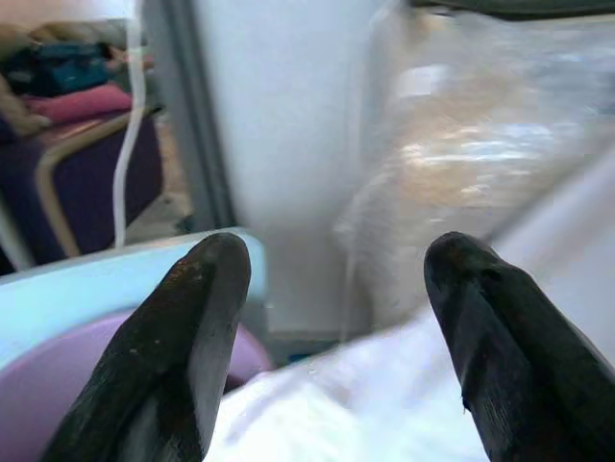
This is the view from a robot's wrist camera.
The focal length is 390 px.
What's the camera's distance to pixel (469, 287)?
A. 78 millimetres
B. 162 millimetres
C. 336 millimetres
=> A. 78 millimetres
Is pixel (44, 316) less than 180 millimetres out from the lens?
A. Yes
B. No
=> B. No
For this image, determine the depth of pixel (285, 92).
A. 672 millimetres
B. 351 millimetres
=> A. 672 millimetres
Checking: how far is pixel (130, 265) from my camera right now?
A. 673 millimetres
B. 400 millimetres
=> B. 400 millimetres
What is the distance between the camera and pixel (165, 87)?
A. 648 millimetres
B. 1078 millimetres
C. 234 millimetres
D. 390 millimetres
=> A. 648 millimetres
